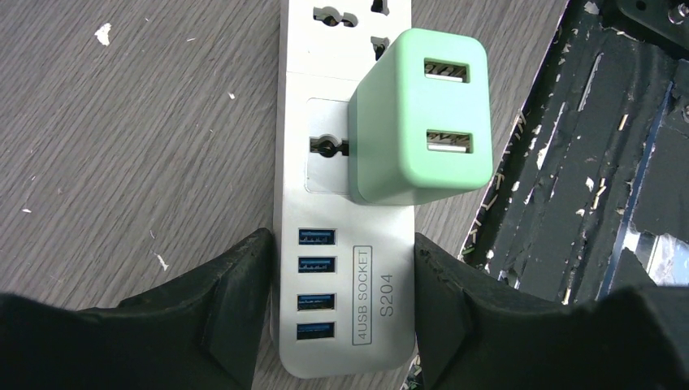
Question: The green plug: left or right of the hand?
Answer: right

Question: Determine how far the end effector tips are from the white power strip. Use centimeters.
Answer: 4.3

